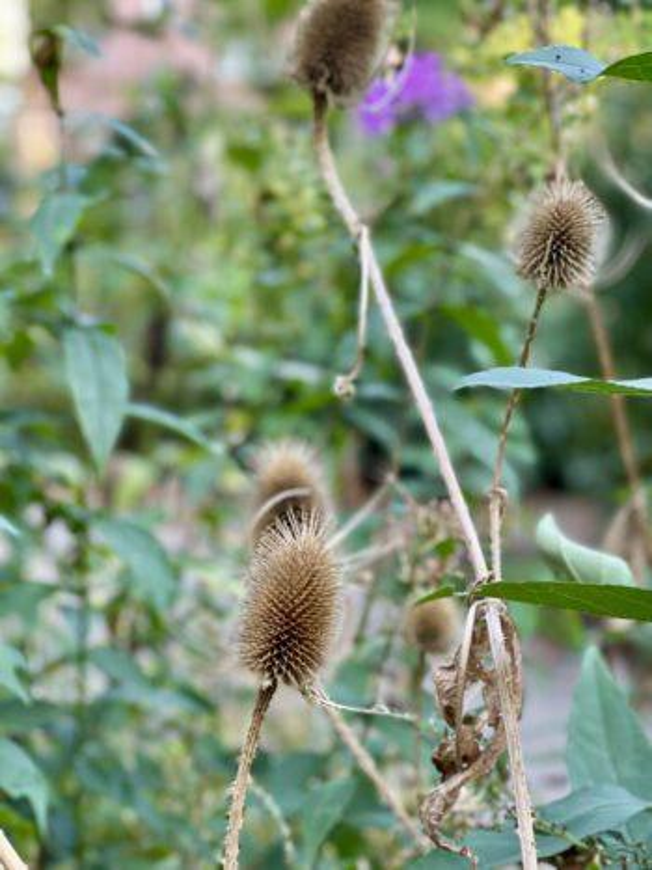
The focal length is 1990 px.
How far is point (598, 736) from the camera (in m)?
0.966
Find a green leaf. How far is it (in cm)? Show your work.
Position in the image: (97, 388)
Edges: (88, 330), (103, 468)
Apparent span = √((103 - 88)² + (468 - 330)²) = 139 px
Actual span ≈ 7.8 cm
Depth = focal length · actual span / apparent span = 1990 · 7.8 / 139 = 111.7 cm
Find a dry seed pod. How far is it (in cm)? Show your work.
Position in the image: (291, 602)
Edges: (280, 679), (304, 515)
Apparent span = √((304 - 280)² + (679 - 515)²) = 166 px
Actual span ≈ 6.7 cm
Depth = focal length · actual span / apparent span = 1990 · 6.7 / 166 = 80.3 cm
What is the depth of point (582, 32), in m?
1.245
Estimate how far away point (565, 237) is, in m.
0.845
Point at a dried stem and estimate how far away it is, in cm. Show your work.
Position in the image: (375, 775)
Edges: (326, 706), (427, 850)
Apparent span = √((427 - 326)² + (850 - 706)²) = 176 px
Actual span ≈ 8.1 cm
Depth = focal length · actual span / apparent span = 1990 · 8.1 / 176 = 91.6 cm
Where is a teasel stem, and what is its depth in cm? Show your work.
Position in the image: (503, 436)
Edges: (496, 578), (541, 287)
Apparent span = √((541 - 496)² + (578 - 287)²) = 294 px
Actual span ≈ 12.7 cm
Depth = focal length · actual span / apparent span = 1990 · 12.7 / 294 = 86.0 cm
